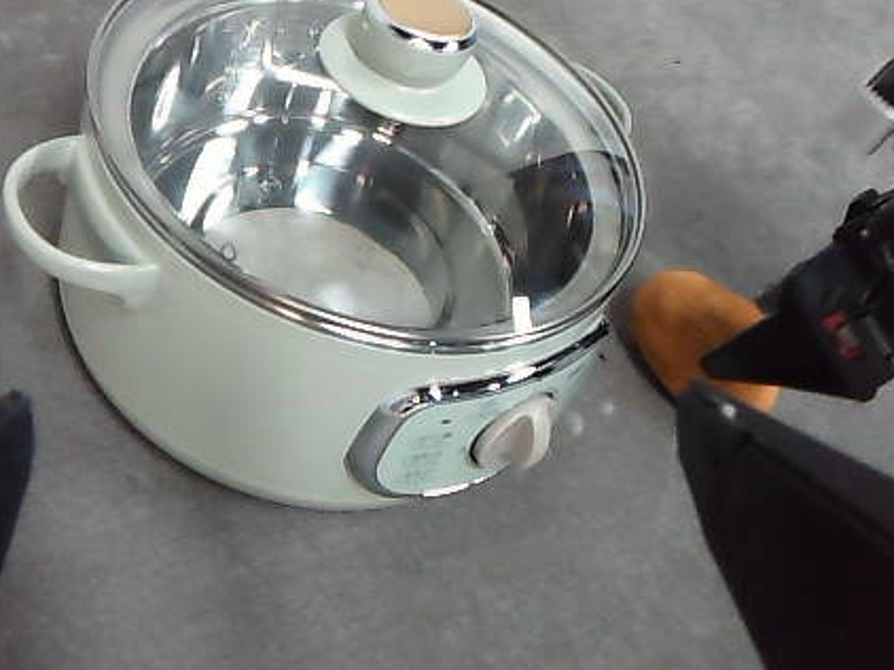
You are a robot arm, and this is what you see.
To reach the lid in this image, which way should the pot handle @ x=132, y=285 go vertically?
up

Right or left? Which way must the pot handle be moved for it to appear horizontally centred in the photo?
right

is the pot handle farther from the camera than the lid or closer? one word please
closer

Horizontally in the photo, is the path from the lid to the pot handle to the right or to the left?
left

